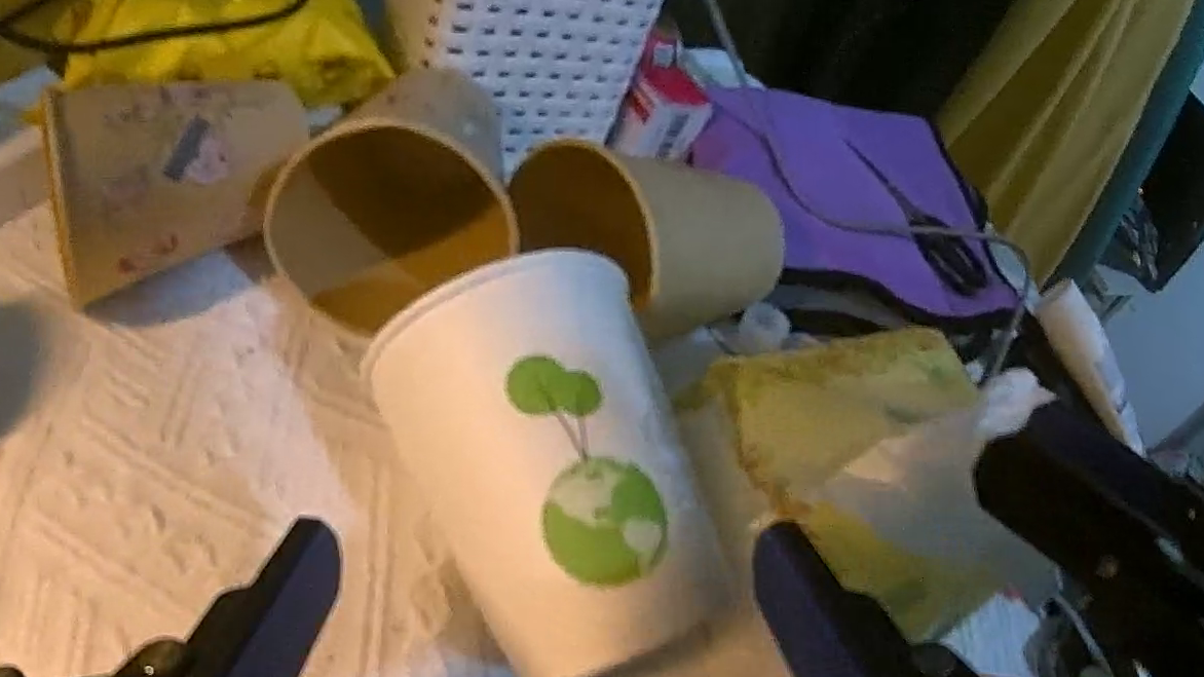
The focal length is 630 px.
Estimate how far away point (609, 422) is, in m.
0.123
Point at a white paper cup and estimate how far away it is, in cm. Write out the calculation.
Location: (520, 395)
Edges: (470, 273), (642, 653)
Size in pixels = sqrt((642 - 470)**2 + (653 - 273)**2) = 417 px
Actual size ~ 8.3 cm
Distance = focal length * actual size / size in pixels = 630 * 8.3 / 417 = 12.5 cm
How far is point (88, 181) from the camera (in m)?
0.130
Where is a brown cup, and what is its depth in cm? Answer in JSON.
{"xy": [697, 241], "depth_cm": 17.3}
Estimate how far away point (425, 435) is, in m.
0.129
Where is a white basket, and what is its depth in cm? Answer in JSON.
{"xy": [542, 10], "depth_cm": 20.7}
